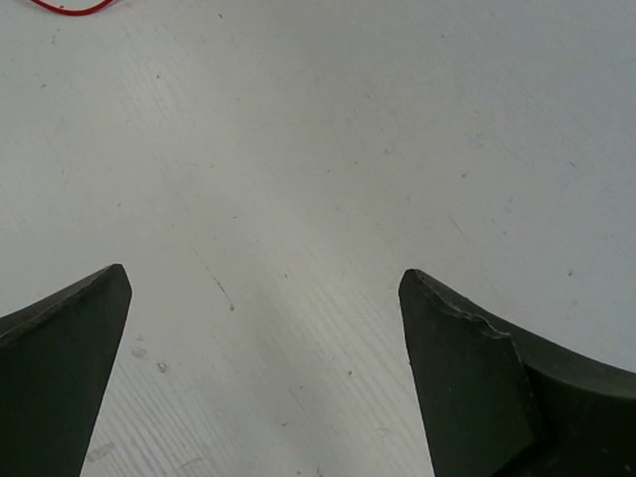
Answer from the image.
The camera is separated from pixel (439, 414) by 12.0 cm.
Measured from the camera, pixel (547, 52) is 33.7 cm away.
From the lens, pixel (152, 288) is about 27.8 cm away.
The direct distance between pixel (439, 414) and pixel (547, 52) works out to 29.6 cm.
Seen from the camera, of pixel (538, 310) and pixel (79, 323) the further one is pixel (538, 310).
Straight-line distance, pixel (152, 288) to pixel (525, 34): 28.6 cm.
From the lens, pixel (525, 34) is about 34.0 cm away.
